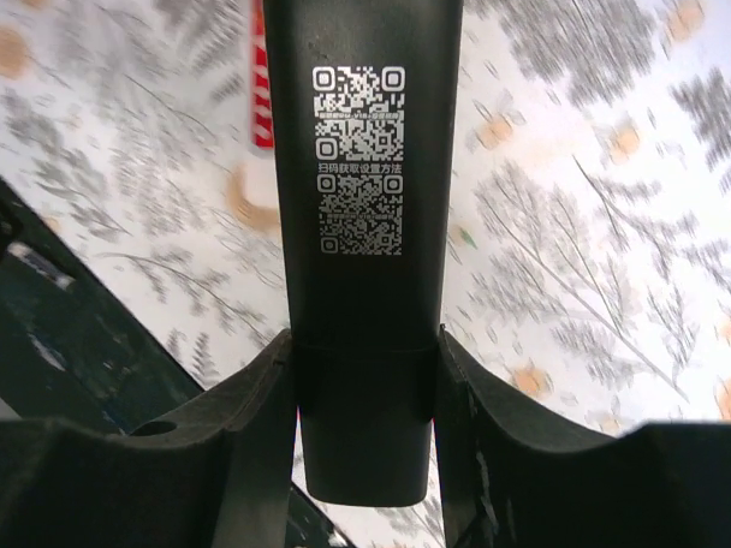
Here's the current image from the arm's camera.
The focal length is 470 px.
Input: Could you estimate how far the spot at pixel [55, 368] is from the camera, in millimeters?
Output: The depth is 314 millimeters.
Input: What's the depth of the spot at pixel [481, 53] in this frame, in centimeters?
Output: Approximately 23.2 centimeters.
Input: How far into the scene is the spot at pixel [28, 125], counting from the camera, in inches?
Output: That's 11.3 inches.
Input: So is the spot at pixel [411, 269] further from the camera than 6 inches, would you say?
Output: Nope.
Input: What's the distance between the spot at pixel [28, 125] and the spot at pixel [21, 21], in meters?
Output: Estimated: 0.058 meters.
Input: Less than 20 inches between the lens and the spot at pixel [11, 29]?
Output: Yep.
